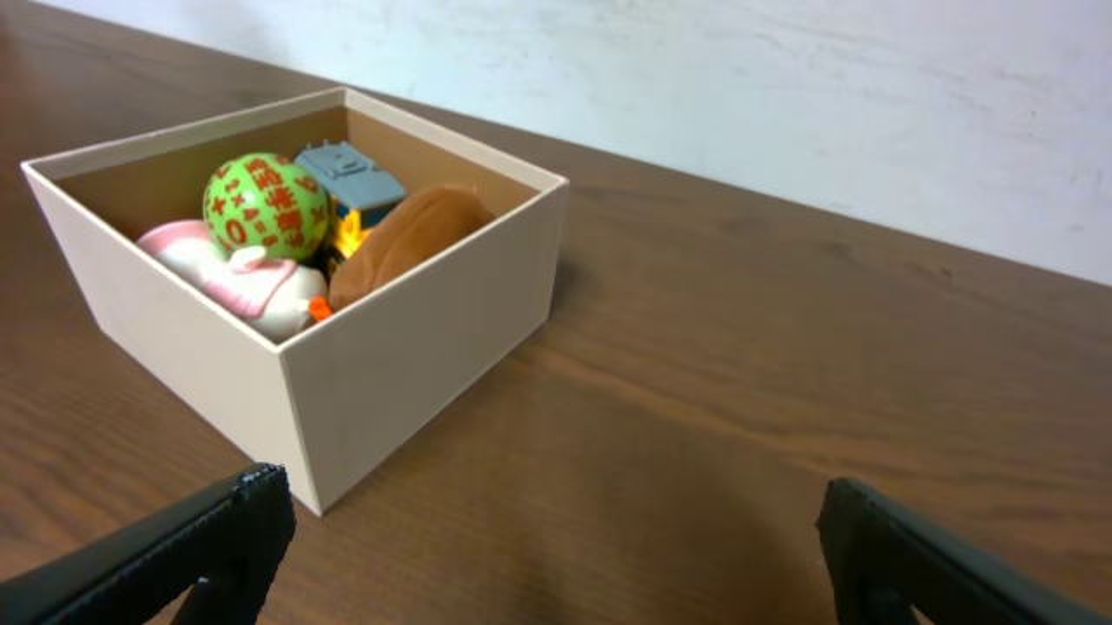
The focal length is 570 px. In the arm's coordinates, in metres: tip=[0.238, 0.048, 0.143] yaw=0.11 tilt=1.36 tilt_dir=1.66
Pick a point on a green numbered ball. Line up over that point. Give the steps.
Green numbered ball: at (264, 197)
Going straight down, the gripper lands: below the image
Gap right in the image ≈ -0.149 m
Gap up in the image ≈ 0.219 m
Image right, in the arm's axes = (cos(yaw), sin(yaw)) = (cos(0.11), sin(0.11)) = (0.994, 0.110)
Image up, in the arm's axes = (-sin(yaw), cos(yaw)) = (-0.110, 0.994)
Move = gap right * image right + gap up * image up = -0.149 * (0.994, 0.110) + 0.219 * (-0.110, 0.994) = (-0.172, 0.201) m
Target = tip + move = (0.238, 0.048) + (-0.172, 0.201) = (0.066, 0.249) m
Distance to move = sqrt((-0.172)^2 + 0.201^2) = 0.265 m
Lined up before moving (within 0.02 m)? 0.265 >= 0.02, so no
